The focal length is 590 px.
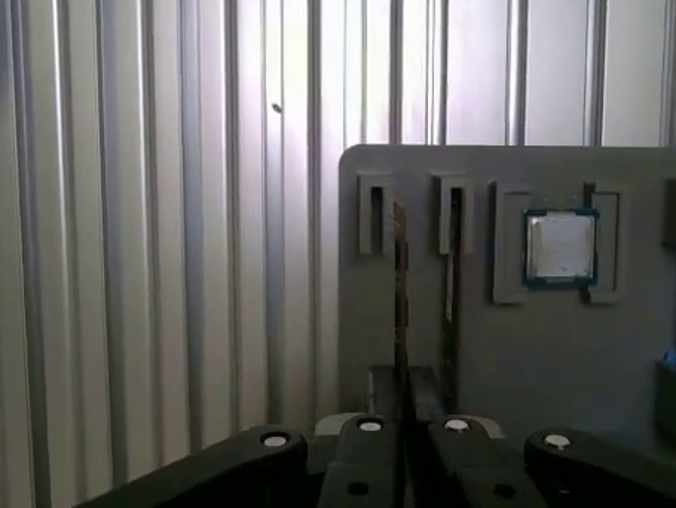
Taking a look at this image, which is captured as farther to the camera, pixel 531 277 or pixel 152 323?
pixel 152 323

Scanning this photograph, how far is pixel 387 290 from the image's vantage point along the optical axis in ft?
0.94

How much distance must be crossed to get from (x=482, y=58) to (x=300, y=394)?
0.621 feet

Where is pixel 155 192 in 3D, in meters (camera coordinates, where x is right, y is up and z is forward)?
(-0.089, 0.030, 0.287)

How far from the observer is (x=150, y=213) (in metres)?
0.29

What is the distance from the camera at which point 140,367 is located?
300 millimetres

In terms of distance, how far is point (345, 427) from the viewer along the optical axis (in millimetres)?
123

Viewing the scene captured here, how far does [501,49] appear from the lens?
27.8 centimetres

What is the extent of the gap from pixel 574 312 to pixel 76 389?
0.826 feet

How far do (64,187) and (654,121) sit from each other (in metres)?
0.29

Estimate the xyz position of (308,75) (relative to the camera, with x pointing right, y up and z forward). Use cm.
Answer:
(-1.4, 8.6, 28.0)

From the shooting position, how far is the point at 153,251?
29.2cm

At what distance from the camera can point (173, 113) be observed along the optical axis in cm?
28.2

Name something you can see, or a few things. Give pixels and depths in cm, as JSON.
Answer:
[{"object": "grey holder", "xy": [476, 366], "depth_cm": 29.2}]

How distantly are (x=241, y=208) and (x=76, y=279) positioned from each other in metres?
0.09

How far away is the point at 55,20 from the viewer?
0.28 metres
